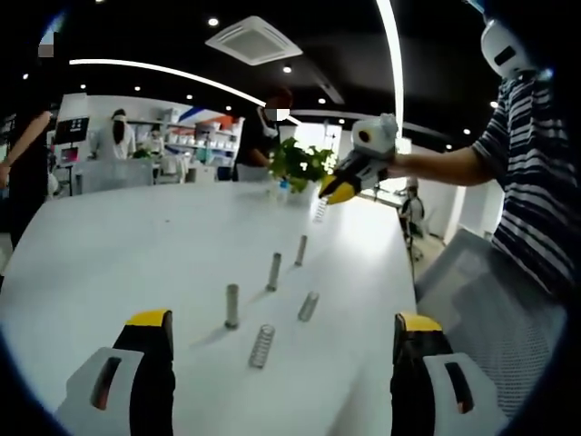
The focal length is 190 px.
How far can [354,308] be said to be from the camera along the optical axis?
261mm

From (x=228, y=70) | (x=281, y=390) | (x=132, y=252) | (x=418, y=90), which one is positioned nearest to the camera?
(x=281, y=390)

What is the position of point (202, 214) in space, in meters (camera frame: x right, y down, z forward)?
(-0.262, -0.029, 0.551)

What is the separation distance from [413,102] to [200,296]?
4.536 m

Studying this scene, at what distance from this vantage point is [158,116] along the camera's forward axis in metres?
3.431

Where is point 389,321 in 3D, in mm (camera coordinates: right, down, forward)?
(153, 146, 235)

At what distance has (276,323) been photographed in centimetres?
21.3

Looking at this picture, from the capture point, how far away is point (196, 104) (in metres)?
4.049

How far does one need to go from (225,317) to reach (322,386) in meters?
0.137

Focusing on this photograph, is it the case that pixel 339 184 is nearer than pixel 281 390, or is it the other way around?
pixel 281 390

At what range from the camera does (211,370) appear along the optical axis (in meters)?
0.131

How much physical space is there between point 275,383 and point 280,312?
105 mm

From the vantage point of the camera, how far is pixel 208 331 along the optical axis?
176mm

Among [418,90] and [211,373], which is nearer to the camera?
[211,373]

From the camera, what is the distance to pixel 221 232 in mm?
454

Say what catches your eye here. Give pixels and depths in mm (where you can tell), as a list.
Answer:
- striped sleeve [493,136]
- leafy plant [300,163]: 895 mm

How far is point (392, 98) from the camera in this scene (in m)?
3.065

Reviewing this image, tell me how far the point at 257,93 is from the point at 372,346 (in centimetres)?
536.7
